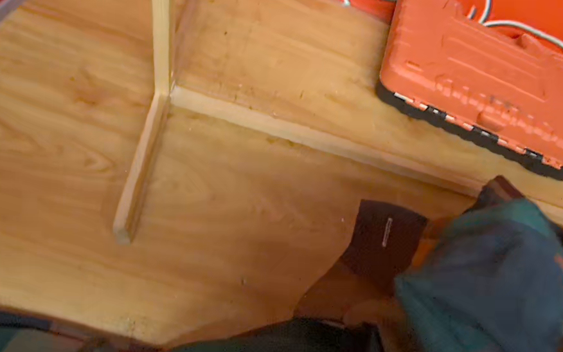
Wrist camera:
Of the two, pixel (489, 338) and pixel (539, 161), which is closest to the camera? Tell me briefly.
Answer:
pixel (489, 338)
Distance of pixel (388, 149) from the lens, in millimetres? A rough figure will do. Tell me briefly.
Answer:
Around 463mm.
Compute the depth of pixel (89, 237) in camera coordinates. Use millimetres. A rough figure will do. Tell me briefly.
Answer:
Close to 354mm.
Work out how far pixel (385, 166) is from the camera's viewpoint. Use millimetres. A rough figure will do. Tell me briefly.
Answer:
Looks like 446mm.
